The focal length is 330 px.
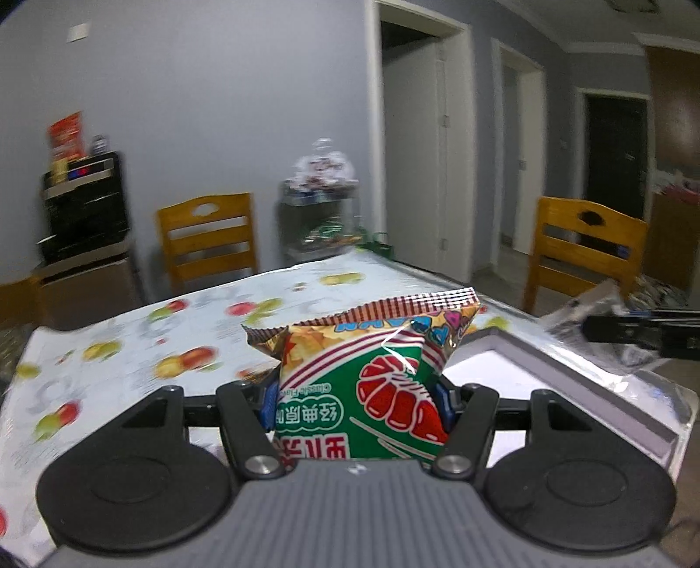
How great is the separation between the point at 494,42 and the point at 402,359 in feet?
9.81

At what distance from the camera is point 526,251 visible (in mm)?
3172

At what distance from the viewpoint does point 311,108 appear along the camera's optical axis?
146.6 cm

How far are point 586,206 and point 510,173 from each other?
2.31m

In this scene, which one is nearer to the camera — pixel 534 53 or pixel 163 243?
pixel 163 243

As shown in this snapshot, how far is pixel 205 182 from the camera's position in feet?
4.33

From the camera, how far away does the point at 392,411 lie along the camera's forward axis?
0.10 metres

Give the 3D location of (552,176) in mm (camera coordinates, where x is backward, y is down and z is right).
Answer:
(-2919, -1250, 2150)

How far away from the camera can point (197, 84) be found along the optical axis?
112.8 centimetres

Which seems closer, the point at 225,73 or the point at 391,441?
the point at 391,441

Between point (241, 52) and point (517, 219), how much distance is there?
309.2 cm

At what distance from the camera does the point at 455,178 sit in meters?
2.36

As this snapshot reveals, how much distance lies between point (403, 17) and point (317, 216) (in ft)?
5.14

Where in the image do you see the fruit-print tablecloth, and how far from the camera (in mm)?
(131,350), 452 mm

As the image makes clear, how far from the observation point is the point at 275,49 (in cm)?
124.6

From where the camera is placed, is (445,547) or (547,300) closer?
(445,547)

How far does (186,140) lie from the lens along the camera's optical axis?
120.4 centimetres

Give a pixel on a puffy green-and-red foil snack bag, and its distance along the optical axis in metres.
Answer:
(363, 385), 0.107 metres

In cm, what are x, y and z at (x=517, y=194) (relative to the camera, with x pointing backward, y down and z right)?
(-303.1, -102.1, 171.3)
